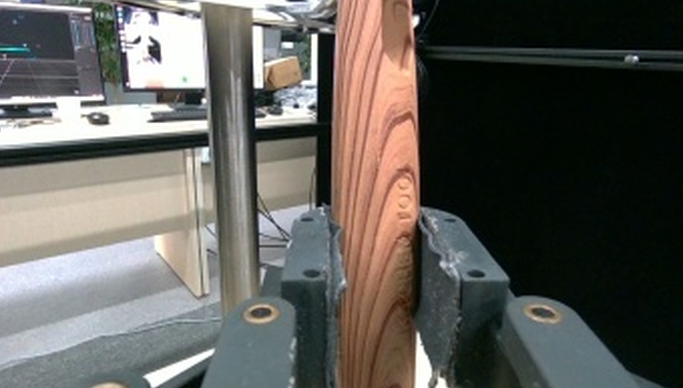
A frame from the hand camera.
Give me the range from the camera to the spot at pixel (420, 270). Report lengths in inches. It's about 3.9 in away.
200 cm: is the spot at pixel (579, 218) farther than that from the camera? no
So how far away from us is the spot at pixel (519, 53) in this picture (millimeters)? The spot at pixel (519, 53) sits about 1165 mm away.
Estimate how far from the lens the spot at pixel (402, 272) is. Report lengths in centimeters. Around 9.7 cm.
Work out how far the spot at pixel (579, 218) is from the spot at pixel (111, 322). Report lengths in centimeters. Straight line: 174.2 cm.
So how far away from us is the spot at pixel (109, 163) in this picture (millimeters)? Roughly 1548 mm from the viewpoint.
